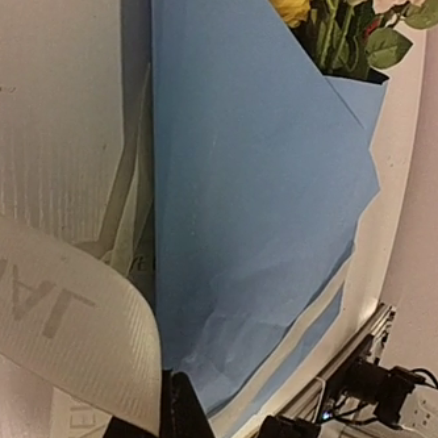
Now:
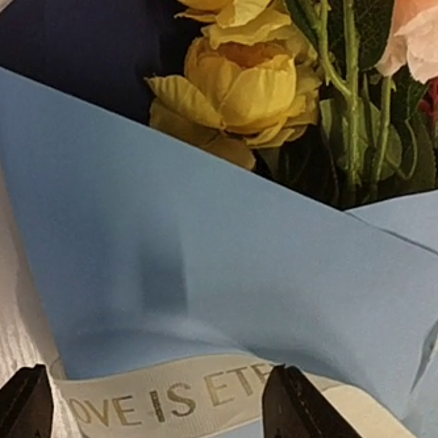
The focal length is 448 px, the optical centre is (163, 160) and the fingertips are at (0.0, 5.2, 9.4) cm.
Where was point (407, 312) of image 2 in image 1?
[341, 156]
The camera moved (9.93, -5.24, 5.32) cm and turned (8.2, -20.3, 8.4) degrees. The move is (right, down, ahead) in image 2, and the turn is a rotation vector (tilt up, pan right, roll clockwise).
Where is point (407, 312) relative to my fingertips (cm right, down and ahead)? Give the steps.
Match in image 1: (341, 156)
Lens distortion: too large to triangulate
Depth ≈ 16.5 cm
Right of the camera ≈ 10.4 cm
Down from the camera ≈ 6.5 cm
From the fingertips = (right, down, depth) - fingertips = (10.4, 6.5, 16.5) - (0.0, 5.2, 9.4) = (10.4, 1.3, 7.1) cm
Is that point where the fingertips would close? no
